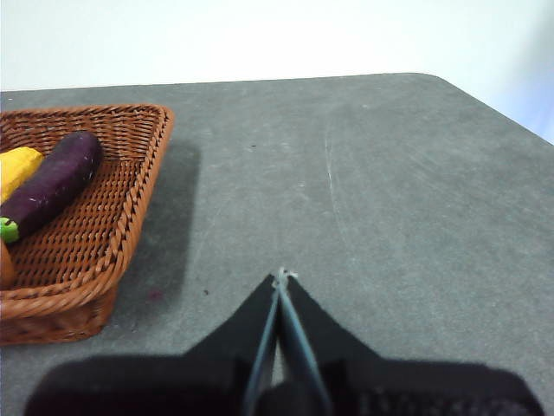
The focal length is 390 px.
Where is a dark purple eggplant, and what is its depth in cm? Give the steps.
Pixel: (66, 171)
Endpoints: (33, 173), (67, 204)
Size in pixels = √((67 - 33)² + (204 - 173)²) = 46 px
Physical size ≈ 3.7 cm
Depth = focal length · physical size / size in pixels = 390 · 3.7 / 46 = 31.4 cm
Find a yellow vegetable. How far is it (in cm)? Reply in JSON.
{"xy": [20, 162], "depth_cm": 35.0}
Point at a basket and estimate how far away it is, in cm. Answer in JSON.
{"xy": [72, 263], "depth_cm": 29.6}
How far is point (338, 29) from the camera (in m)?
0.685
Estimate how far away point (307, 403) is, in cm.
8.1
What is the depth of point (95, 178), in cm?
40.0
